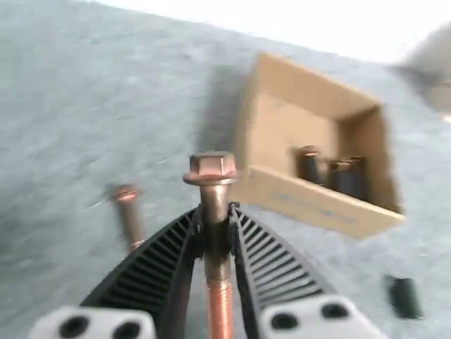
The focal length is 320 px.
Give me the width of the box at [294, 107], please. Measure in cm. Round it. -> About 16 centimetres, judging by the image.
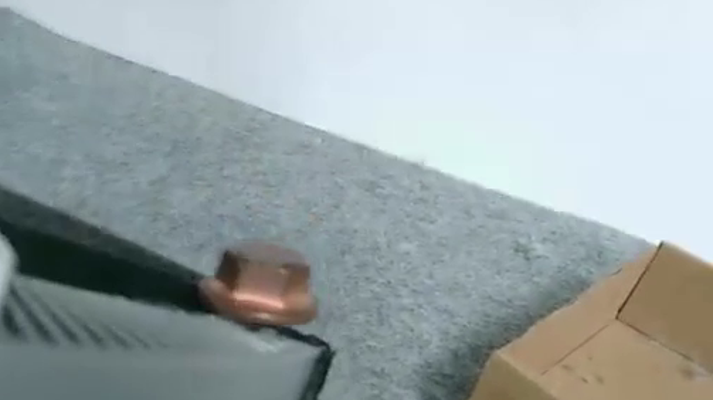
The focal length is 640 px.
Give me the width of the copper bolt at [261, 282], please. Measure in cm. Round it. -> About 2 centimetres, judging by the image.
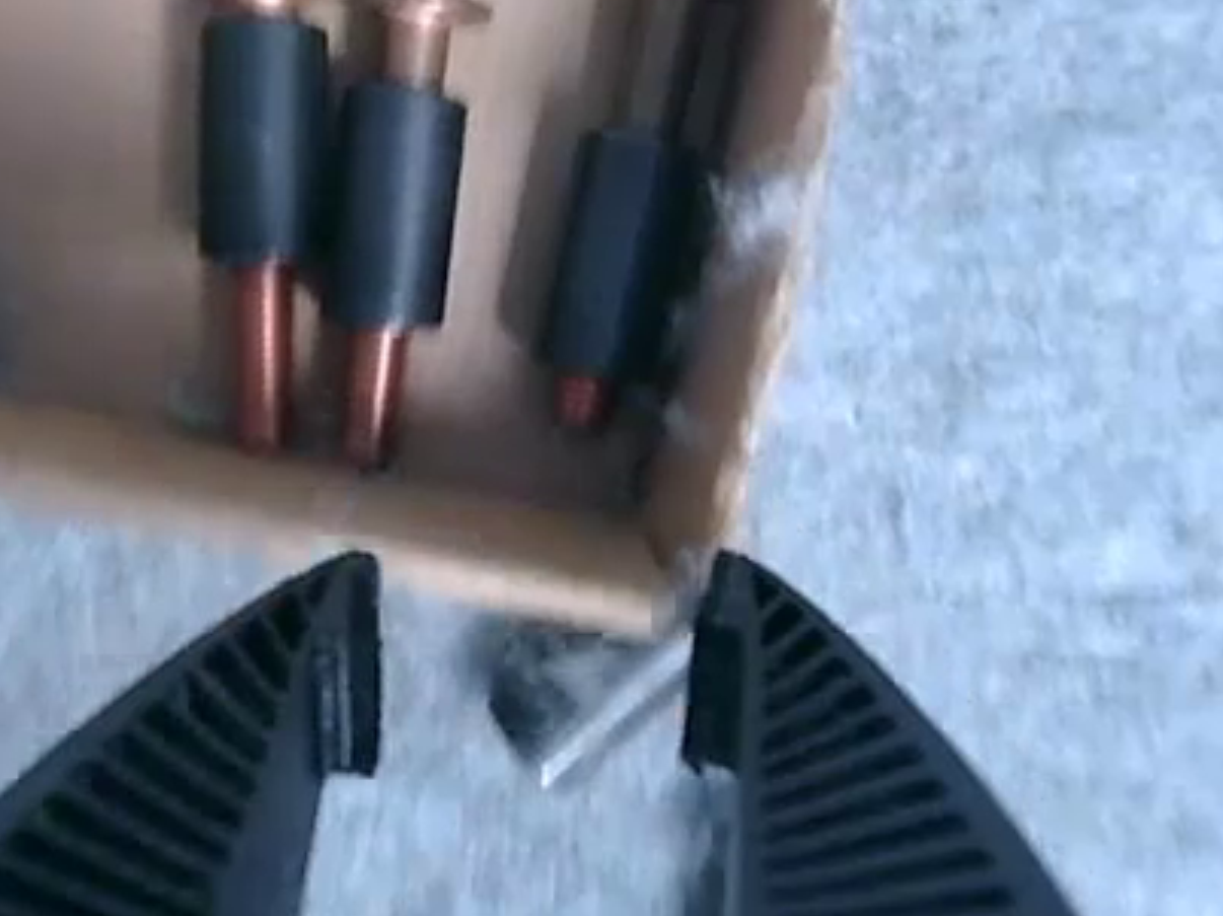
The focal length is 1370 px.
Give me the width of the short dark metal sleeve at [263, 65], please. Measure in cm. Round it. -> About 2 centimetres, judging by the image.
